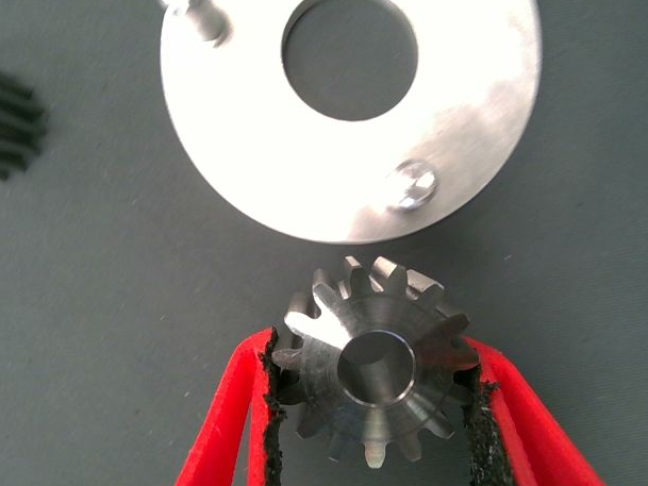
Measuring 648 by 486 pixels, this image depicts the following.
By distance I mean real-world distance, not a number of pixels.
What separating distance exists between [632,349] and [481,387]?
114 millimetres

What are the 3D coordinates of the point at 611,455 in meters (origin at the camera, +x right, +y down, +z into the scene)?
(0.109, 0.081, 0.153)

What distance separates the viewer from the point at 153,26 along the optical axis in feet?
0.507

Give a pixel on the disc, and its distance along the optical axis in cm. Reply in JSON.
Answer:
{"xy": [493, 117], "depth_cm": 14.8}

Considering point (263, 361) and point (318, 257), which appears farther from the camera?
point (318, 257)

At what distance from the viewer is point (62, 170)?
0.156m

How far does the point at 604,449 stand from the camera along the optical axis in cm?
15.3

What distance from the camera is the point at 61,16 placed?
155 millimetres

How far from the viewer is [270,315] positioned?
0.509 feet

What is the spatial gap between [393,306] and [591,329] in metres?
0.115

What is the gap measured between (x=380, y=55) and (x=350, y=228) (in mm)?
65

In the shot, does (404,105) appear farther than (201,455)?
Yes

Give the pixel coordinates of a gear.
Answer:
[375, 371]

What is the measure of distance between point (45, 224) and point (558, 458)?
0.175 m

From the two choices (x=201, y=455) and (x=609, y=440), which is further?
(x=609, y=440)

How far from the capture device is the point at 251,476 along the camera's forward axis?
0.064m

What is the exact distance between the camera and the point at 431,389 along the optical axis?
0.080 m

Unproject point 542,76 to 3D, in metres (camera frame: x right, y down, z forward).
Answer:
(0.081, -0.062, 0.153)

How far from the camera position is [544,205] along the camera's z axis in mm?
154
